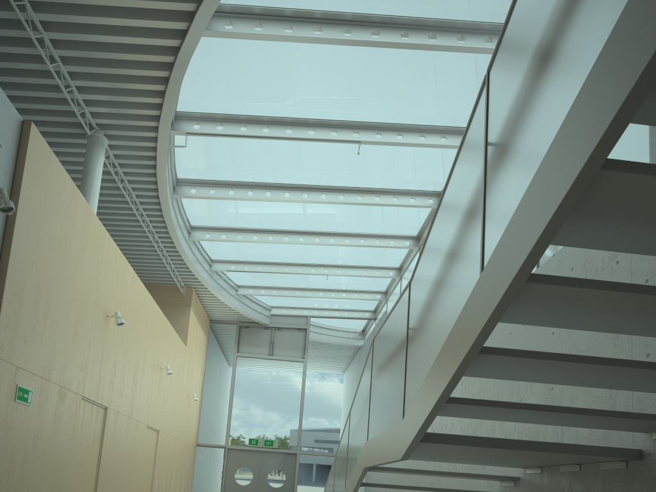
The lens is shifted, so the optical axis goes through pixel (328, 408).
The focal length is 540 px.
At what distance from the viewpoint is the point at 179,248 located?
10098 millimetres

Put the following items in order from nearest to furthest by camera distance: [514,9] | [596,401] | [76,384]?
1. [514,9]
2. [596,401]
3. [76,384]

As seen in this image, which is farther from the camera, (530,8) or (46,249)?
(46,249)

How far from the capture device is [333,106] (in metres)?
6.92

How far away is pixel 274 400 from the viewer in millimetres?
15300

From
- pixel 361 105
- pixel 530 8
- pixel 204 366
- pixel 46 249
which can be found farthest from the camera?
pixel 204 366

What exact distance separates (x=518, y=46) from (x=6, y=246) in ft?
13.6

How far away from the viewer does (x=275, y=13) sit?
549 cm

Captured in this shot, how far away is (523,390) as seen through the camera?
213 inches

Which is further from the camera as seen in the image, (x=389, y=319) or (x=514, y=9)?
(x=389, y=319)

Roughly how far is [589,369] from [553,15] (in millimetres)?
1477

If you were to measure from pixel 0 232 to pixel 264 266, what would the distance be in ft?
26.6

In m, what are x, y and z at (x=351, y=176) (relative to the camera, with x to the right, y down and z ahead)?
(0.37, -3.67, 8.59)

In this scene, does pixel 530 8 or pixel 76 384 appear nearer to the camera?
pixel 530 8

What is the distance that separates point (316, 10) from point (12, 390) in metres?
4.70

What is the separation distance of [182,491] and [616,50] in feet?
42.5

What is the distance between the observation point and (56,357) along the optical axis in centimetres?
552

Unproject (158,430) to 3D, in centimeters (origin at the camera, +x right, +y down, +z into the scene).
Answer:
(-321, 42, 1032)

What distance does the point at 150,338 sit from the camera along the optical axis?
914cm

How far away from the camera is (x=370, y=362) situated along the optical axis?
17.6 ft

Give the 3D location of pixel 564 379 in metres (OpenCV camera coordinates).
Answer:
(1.25, -0.16, 2.88)

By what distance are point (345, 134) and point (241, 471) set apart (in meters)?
9.77

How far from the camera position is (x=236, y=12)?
547cm
